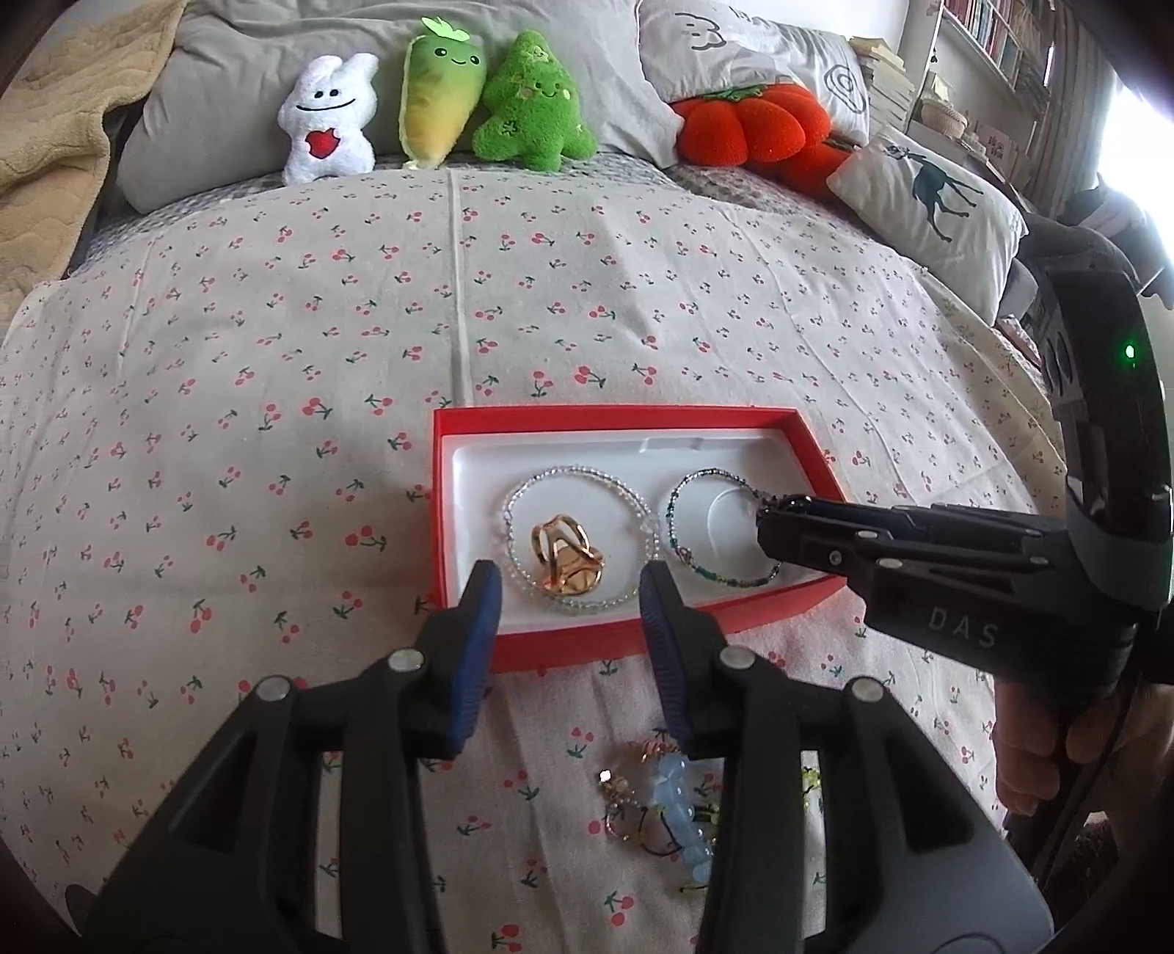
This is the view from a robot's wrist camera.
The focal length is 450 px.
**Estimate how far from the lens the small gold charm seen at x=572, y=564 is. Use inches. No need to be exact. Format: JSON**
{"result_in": 6}

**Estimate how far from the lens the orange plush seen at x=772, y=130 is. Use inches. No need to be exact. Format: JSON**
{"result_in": 21}

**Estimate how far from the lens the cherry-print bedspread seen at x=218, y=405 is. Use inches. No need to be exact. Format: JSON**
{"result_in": 8}

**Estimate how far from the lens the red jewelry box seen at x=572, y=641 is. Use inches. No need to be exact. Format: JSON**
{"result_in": 5}

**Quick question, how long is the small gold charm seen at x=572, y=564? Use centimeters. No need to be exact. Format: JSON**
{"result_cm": 3}

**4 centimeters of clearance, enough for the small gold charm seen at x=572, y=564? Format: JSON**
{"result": true}

